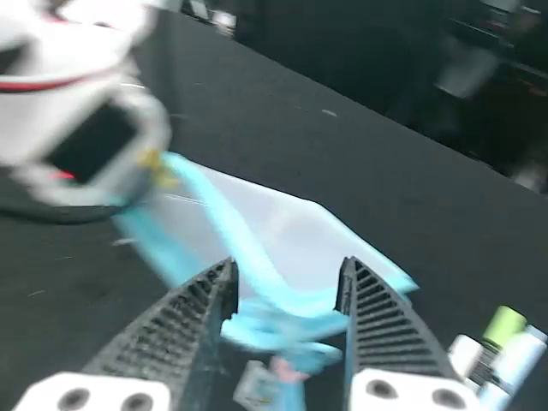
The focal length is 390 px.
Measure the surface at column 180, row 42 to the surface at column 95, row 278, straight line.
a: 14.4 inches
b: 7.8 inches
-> a
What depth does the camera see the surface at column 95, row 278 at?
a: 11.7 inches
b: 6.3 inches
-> a
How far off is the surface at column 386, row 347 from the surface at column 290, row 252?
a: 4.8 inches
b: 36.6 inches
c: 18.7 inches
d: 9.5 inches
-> d
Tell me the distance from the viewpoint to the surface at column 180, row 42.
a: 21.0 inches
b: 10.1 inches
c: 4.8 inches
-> a
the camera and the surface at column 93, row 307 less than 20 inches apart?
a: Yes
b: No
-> a
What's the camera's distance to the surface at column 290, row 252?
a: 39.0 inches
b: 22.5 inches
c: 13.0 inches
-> c
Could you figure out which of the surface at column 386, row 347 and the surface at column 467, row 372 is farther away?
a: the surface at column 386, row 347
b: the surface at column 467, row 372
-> b
